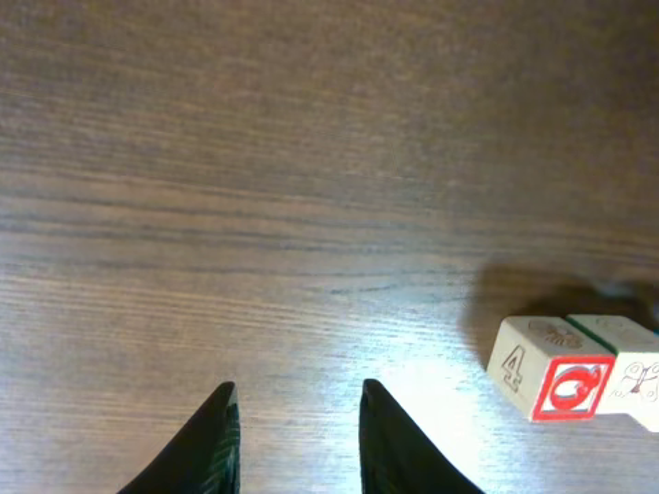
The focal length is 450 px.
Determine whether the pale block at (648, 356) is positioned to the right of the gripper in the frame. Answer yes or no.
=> Yes.
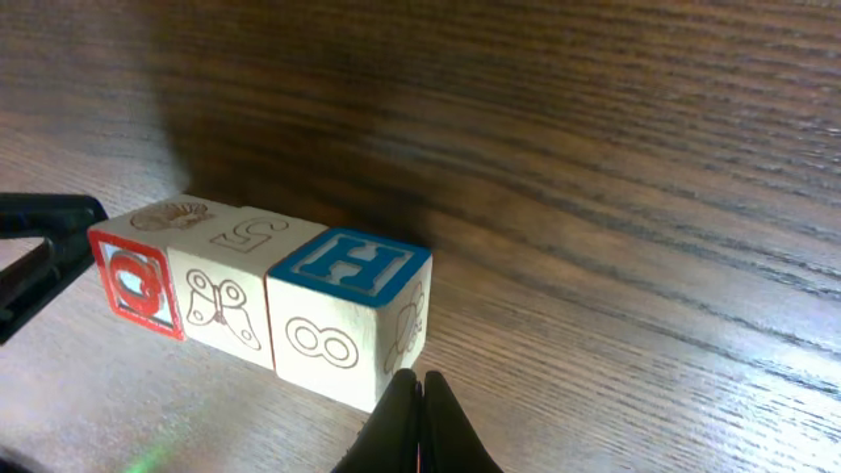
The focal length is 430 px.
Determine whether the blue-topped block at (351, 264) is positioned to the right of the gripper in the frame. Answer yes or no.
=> No.
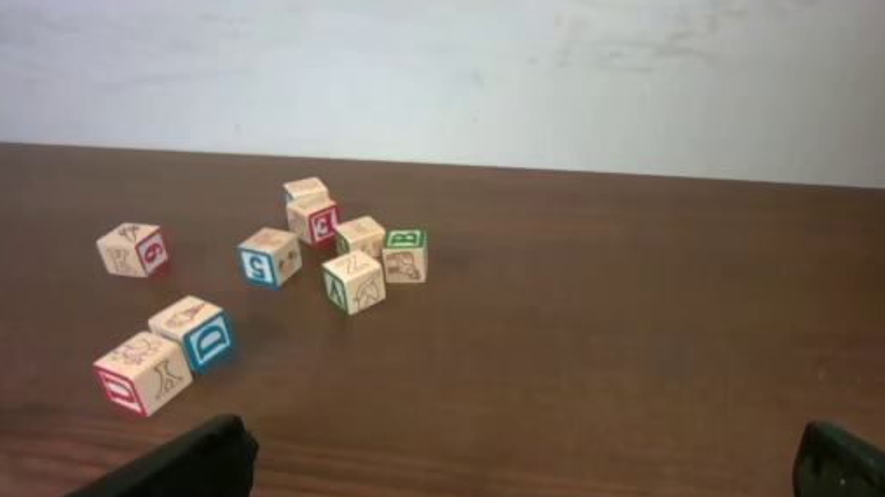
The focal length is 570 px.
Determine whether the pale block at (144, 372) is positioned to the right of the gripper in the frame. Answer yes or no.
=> No.
